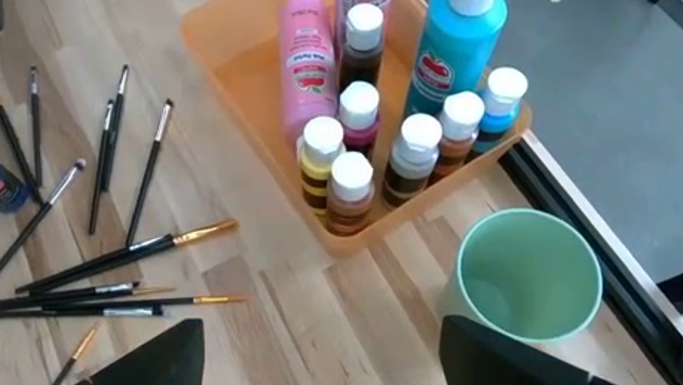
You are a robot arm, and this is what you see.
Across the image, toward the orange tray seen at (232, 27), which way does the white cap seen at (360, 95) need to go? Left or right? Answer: left
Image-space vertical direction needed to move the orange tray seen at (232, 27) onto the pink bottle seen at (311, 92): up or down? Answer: down
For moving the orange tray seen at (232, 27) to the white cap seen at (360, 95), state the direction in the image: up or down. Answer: down
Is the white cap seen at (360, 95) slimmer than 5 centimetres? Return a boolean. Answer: true
